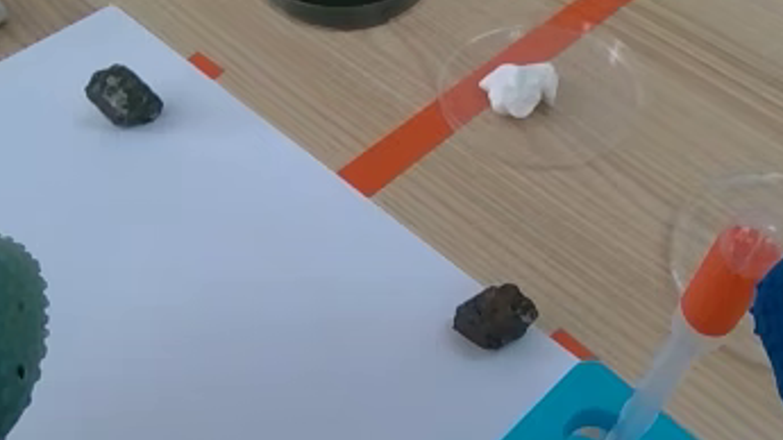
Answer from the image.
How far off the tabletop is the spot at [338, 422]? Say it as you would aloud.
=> zero inches
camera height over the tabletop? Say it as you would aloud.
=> eleven inches
